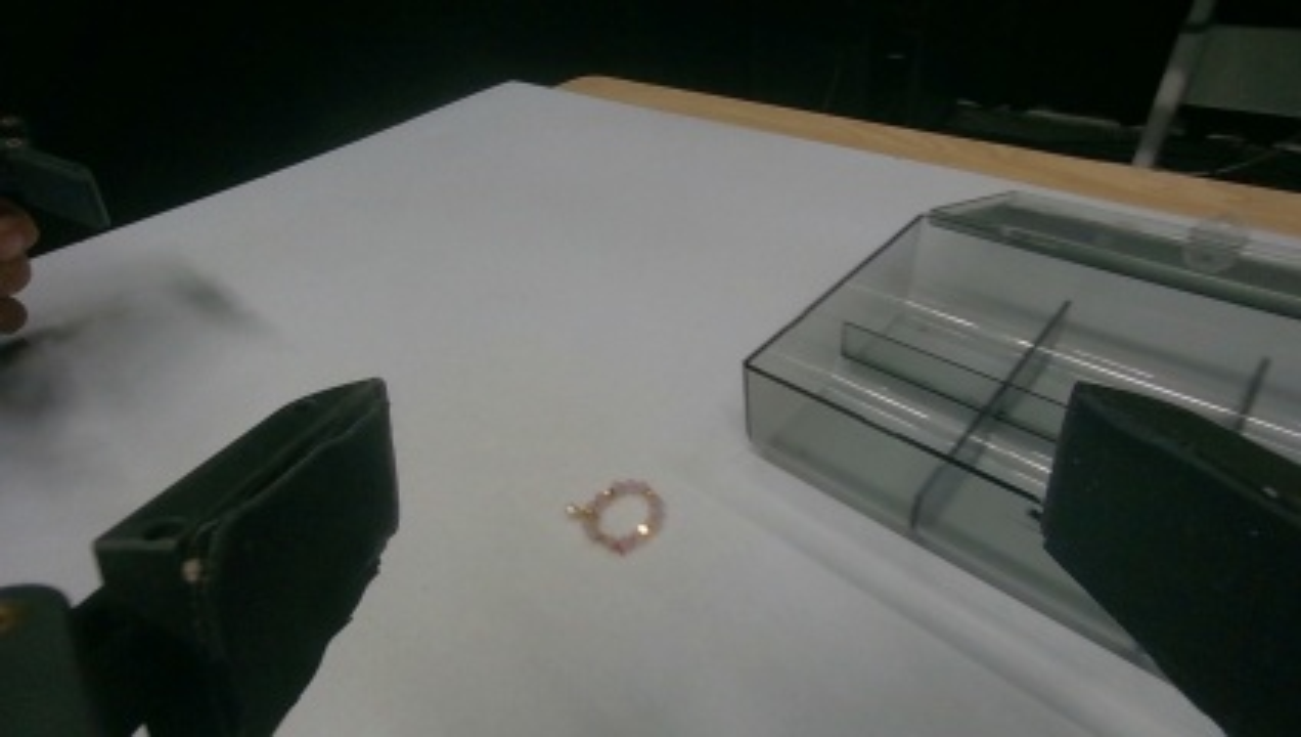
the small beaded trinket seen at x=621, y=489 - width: 2.8 centimetres.
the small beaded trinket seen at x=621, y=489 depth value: 23.5 centimetres.
